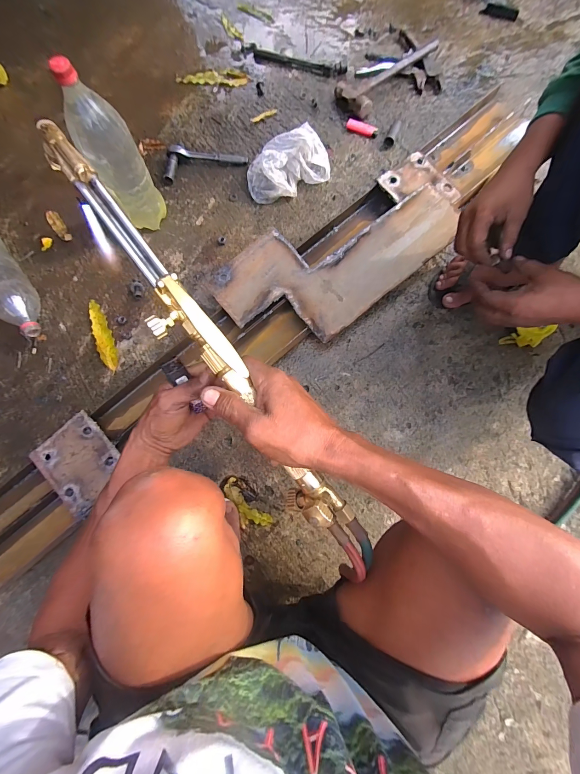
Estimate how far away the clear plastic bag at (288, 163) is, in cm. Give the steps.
Edges: (247, 186), (326, 148)
Real size ≈ 19.7 cm
Apparent size = √((326 - 247)² + (186 - 148)²) = 88 px
Focal length ≈ 310 px
Depth = focal length · real size / apparent size = 310 · 19.7 / 88 = 69.4 cm
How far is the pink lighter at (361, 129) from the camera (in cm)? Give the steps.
Edges: (345, 123), (377, 133)
Real size ≈ 8.1 cm
Apparent size = √((377 - 345)² + (133 - 123)²) = 34 px
Depth = focal length · real size / apparent size = 310 · 8.1 / 34 = 73.9 cm
